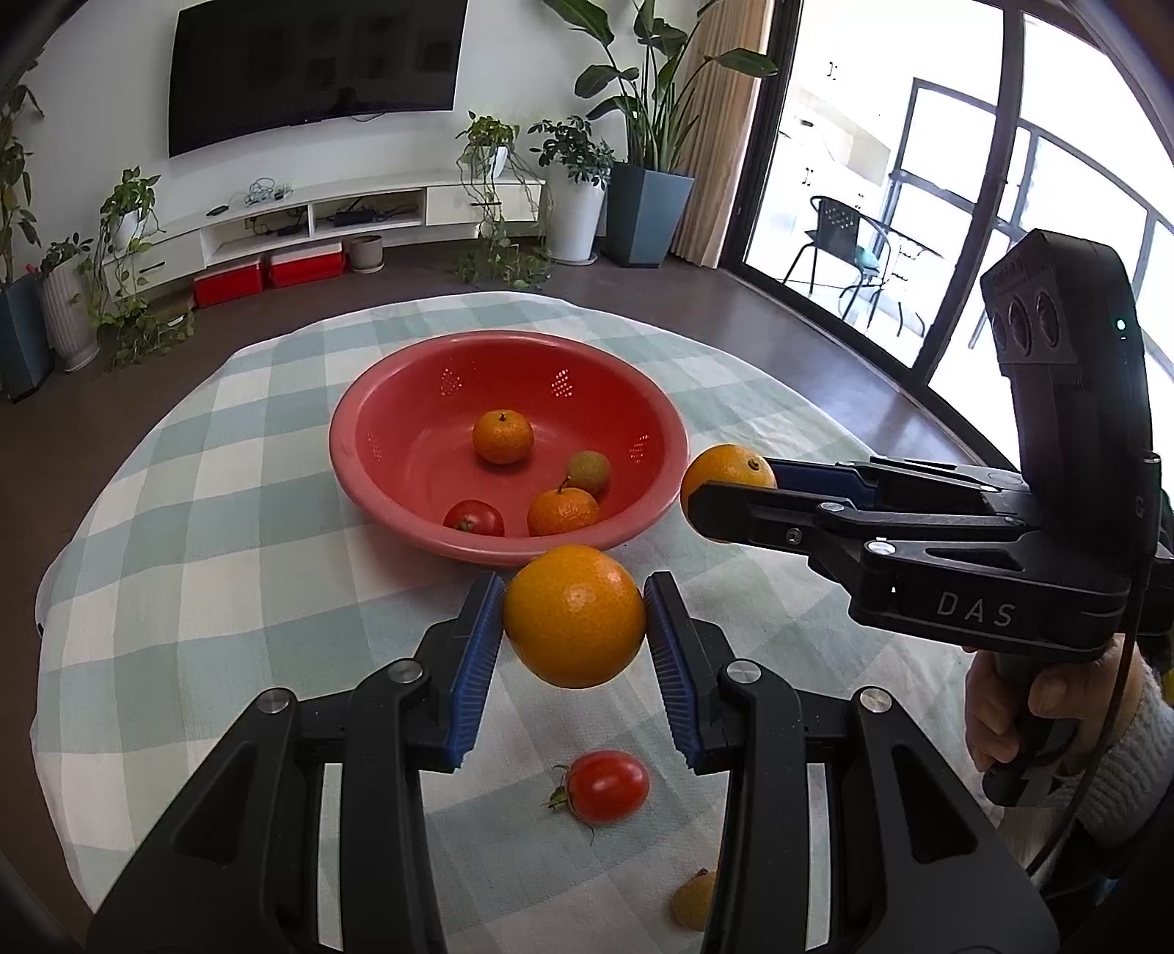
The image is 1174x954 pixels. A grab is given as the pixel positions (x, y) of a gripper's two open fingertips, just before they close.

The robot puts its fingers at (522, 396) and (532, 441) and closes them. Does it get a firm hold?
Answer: No

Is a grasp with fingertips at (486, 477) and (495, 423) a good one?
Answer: Yes

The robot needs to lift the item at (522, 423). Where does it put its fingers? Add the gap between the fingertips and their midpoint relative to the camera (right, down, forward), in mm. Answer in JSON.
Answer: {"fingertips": [[445, 460], [550, 434]], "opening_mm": 75, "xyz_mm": [-47, -15, 290]}

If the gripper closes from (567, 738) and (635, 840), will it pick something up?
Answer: Yes

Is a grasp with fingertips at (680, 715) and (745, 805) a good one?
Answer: No

